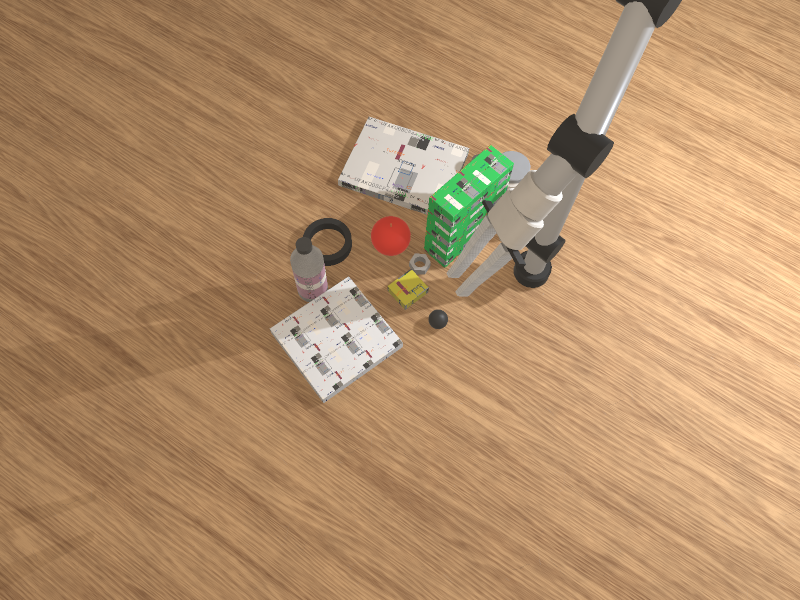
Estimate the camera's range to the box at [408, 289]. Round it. It's about 1.5 meters away.
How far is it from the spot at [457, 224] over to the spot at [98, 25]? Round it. About 1.1 meters apart.
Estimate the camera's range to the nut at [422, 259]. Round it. 1.5 meters from the camera.
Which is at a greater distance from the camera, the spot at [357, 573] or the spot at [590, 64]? That would be the spot at [590, 64].
